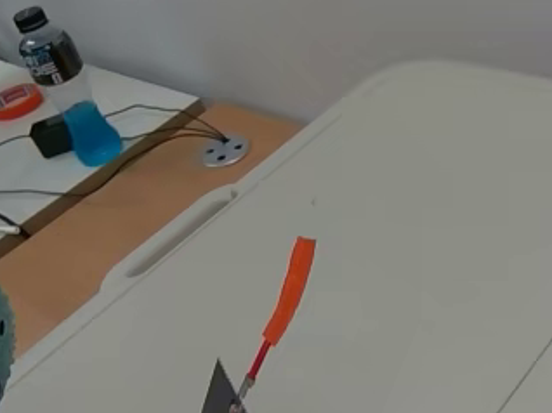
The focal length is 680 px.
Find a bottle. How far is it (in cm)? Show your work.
Position in the image: (51, 56)
Opposite edges: (27, 9), (104, 163)
Size in the image = √((104 − 27)² + (163 − 9)²) = 172 px
Real size ≈ 22.5 cm
Distance = focal length × real size / size in the image = 680 × 22.5 / 172 = 89.0 cm
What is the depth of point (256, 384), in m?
0.381
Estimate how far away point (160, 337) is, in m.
0.419
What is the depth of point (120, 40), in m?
1.148
